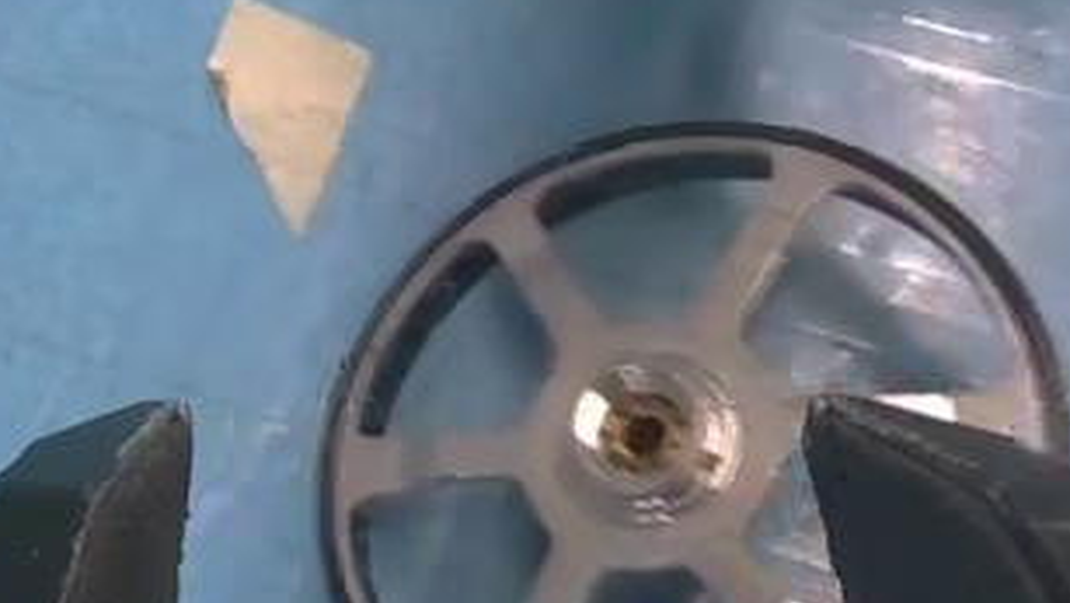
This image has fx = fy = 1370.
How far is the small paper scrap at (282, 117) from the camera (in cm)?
21.2
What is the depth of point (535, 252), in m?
0.177
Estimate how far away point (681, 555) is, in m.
0.162
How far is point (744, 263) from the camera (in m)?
0.169
